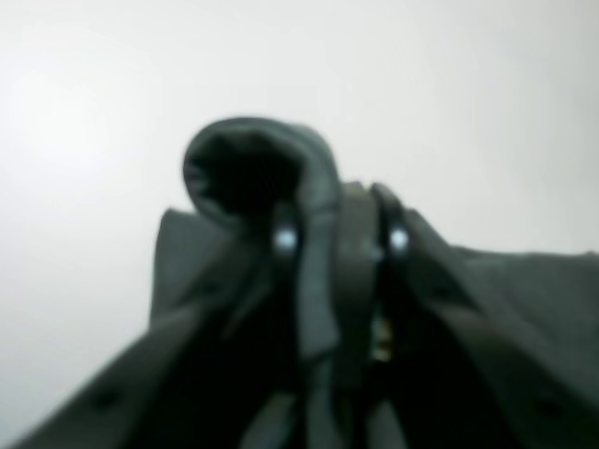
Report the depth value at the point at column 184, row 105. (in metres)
0.192 metres
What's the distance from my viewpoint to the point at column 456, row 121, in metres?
0.240 metres
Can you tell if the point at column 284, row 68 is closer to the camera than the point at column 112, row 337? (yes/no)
No
